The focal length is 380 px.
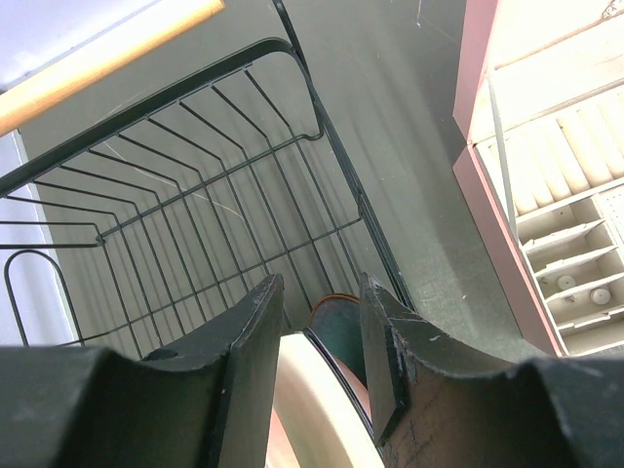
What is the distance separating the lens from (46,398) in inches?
1.26

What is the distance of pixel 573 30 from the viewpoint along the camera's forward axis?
0.23 meters

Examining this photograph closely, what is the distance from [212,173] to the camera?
1.331ft

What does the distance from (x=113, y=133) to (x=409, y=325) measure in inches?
10.32

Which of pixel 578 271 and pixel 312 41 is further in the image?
pixel 312 41

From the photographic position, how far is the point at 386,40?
1.262ft

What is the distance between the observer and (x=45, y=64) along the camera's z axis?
19.05 inches

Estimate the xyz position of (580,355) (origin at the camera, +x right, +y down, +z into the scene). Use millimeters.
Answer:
(182, 83, 259)

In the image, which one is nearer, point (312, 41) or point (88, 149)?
point (88, 149)

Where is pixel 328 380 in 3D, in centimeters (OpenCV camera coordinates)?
(0.6, 7.6, 19.7)

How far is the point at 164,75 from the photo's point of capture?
1.423 feet

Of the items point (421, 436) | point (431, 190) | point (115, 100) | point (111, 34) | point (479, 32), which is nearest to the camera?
point (421, 436)

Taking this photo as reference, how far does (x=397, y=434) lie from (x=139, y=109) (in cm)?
26.3

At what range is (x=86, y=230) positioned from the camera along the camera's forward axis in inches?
16.87

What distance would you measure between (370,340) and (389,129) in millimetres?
306

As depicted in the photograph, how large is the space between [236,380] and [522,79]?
0.886 ft

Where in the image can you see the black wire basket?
(194, 214)

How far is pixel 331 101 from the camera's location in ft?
1.29
